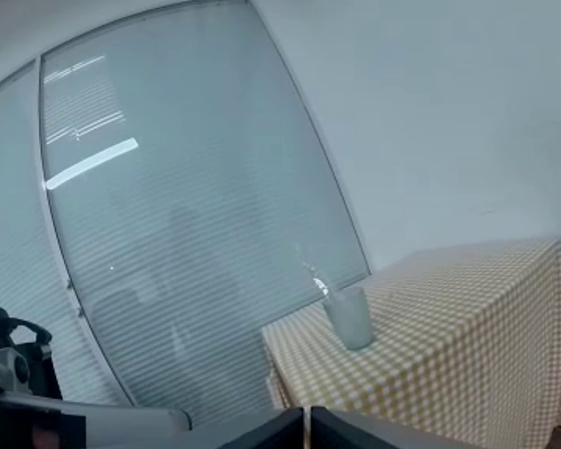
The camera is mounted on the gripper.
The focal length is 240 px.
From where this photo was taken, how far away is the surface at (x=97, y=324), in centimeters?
68.1 cm
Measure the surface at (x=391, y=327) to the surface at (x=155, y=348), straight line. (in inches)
30.1 in
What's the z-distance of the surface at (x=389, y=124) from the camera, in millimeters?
826 mm
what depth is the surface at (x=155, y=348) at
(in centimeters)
70.3 cm
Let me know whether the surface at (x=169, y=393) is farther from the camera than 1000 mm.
no
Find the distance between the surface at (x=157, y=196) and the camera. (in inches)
32.2 in
